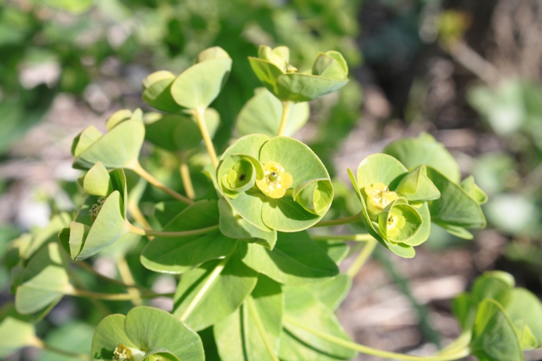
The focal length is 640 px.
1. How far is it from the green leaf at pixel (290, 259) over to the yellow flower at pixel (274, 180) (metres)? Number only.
0.027
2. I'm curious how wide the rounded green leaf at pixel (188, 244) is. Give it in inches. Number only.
0.6
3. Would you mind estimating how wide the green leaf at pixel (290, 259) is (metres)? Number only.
0.014
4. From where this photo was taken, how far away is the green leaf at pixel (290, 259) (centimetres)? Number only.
17.6
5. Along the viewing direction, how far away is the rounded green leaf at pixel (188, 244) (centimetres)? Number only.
17.5
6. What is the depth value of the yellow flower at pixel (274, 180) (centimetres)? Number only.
16.1
